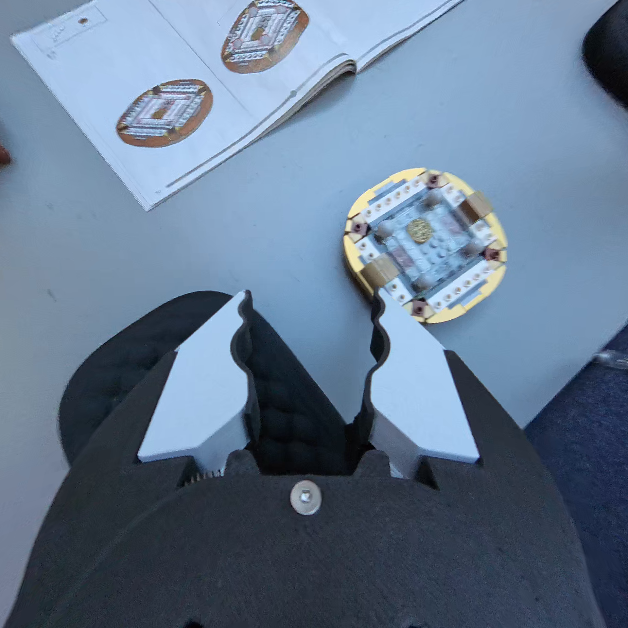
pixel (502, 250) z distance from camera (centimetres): 16.8
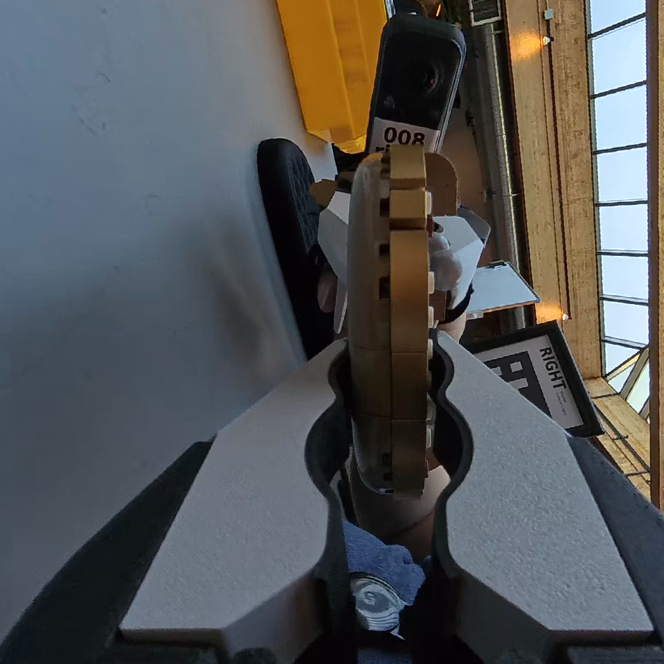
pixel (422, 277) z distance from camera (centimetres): 10.5
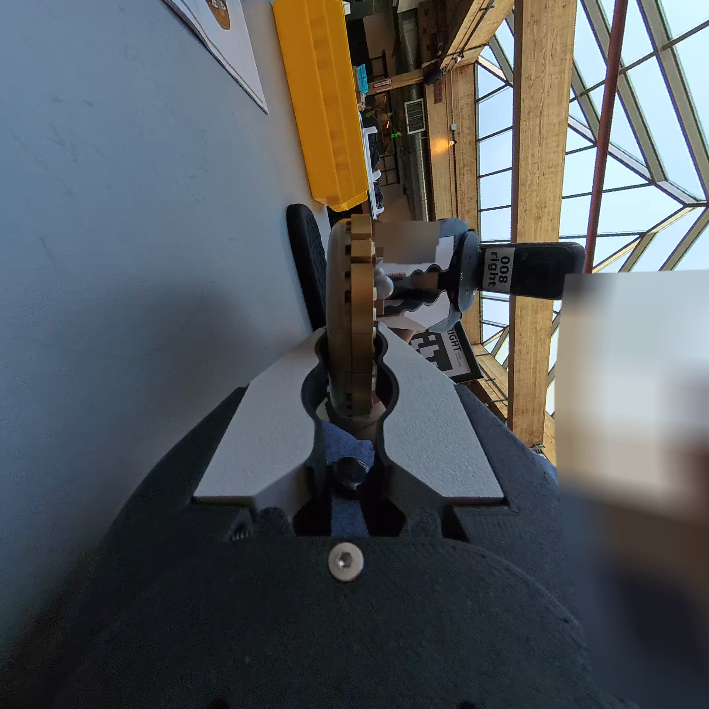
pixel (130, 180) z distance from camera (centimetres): 11.2
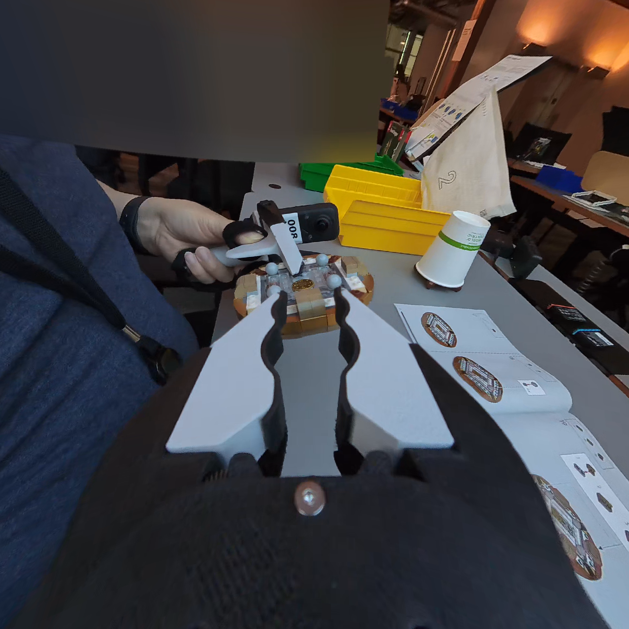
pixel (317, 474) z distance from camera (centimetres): 23.8
